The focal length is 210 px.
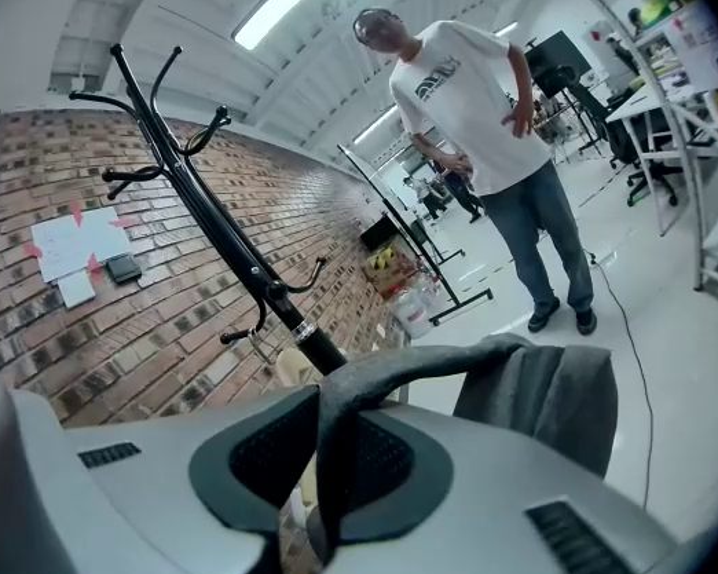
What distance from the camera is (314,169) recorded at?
241.0 cm

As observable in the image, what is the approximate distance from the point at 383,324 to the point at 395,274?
44.2 centimetres

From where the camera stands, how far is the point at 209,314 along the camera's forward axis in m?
0.589

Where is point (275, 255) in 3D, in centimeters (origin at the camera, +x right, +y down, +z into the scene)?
(-43.4, -16.7, 102.3)

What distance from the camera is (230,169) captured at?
1049 mm

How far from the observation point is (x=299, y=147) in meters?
2.481

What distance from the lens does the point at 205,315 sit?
1.884ft

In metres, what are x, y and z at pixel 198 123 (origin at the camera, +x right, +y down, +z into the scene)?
(-1.125, -1.202, 0.993)

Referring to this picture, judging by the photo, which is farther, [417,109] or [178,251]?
[417,109]

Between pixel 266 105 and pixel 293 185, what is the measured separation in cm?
115.0

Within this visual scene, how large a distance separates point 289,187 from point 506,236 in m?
1.563

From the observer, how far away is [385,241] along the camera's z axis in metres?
2.202

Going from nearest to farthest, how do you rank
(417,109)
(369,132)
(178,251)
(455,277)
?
(178,251), (417,109), (455,277), (369,132)

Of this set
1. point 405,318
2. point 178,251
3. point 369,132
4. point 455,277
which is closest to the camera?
point 178,251

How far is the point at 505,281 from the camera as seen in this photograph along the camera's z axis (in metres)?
1.677

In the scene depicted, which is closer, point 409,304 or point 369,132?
point 409,304

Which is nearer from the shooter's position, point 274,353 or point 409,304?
point 274,353

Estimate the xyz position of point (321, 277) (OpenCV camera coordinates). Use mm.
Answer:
(-233, -60, 1266)

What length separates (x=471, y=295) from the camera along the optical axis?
6.000 ft

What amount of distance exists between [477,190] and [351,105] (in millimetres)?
3030

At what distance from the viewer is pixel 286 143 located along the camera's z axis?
2.172 meters

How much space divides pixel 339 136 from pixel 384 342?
3.549 m

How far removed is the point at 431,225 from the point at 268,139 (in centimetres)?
276.6
